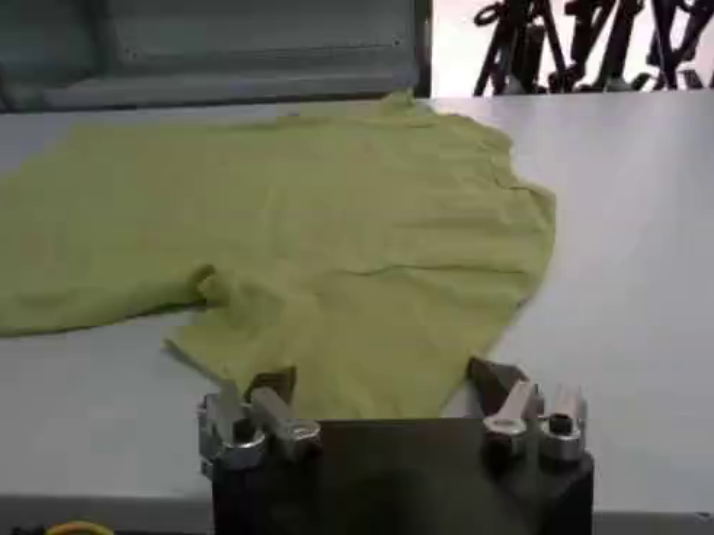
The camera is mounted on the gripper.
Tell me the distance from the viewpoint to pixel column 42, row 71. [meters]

1.18

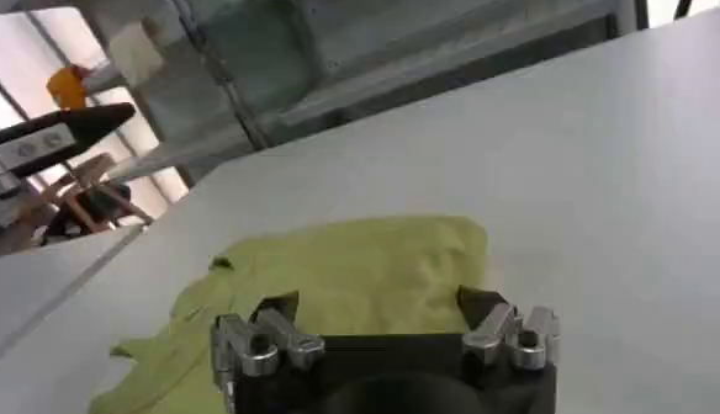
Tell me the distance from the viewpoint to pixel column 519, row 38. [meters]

0.92

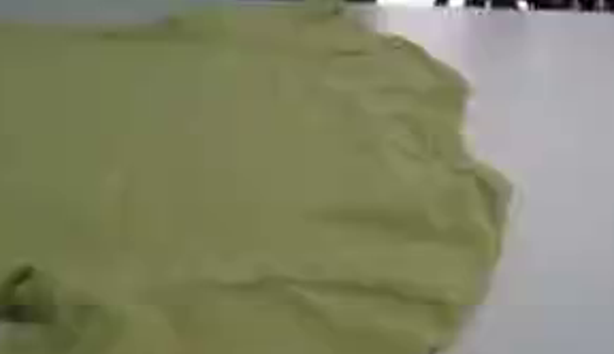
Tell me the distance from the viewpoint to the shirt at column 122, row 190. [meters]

0.41

